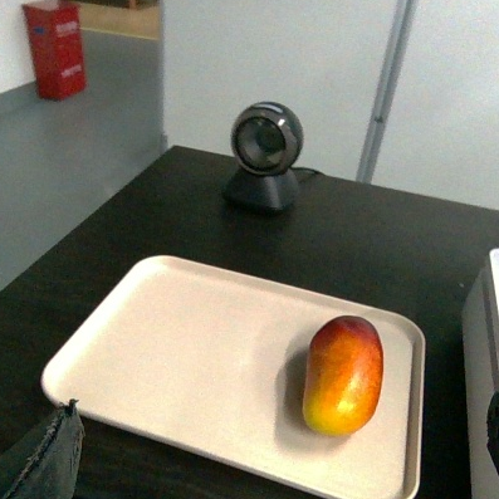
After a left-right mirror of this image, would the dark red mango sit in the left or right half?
left
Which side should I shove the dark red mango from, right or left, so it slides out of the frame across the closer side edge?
left
